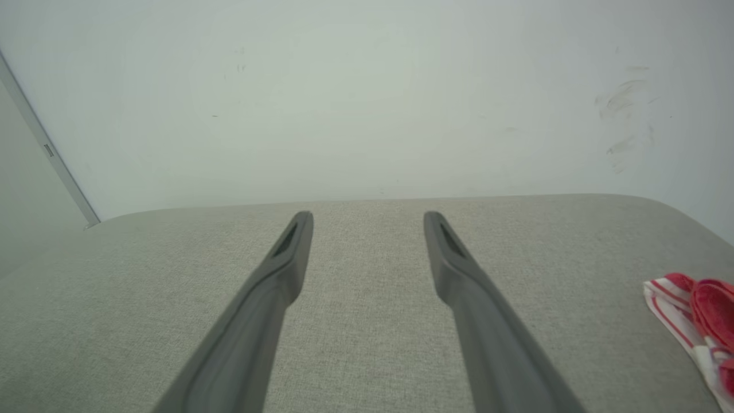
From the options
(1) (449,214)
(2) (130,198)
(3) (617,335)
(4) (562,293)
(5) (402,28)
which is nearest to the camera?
(3) (617,335)

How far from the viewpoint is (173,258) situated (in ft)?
1.296

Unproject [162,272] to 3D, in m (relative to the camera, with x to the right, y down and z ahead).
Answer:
(-0.270, 0.093, 0.368)

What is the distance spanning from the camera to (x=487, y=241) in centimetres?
34.2

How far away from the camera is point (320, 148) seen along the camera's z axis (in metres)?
0.647

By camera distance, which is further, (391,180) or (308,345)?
(391,180)

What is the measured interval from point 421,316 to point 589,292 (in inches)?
6.35

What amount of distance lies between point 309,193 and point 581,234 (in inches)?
21.69

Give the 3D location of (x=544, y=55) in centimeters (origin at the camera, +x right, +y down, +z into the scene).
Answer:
(32.0, -26.2, 48.6)

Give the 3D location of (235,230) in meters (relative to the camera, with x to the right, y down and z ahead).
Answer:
(-0.207, 0.045, 0.449)

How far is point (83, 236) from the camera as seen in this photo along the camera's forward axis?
21.03 inches

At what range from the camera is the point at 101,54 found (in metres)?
0.641

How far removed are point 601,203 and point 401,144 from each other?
0.364 metres

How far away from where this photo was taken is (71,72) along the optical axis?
26.64 inches

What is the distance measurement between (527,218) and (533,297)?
15.4 centimetres

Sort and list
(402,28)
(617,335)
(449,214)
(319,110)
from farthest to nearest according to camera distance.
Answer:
(319,110), (402,28), (449,214), (617,335)

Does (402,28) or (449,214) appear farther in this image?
(402,28)

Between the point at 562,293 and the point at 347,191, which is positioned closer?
the point at 562,293

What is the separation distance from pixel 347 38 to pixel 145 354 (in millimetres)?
565

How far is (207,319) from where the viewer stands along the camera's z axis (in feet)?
0.935

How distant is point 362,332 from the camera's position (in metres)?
0.249

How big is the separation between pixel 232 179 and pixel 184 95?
22.3cm

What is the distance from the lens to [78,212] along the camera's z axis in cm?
86.9
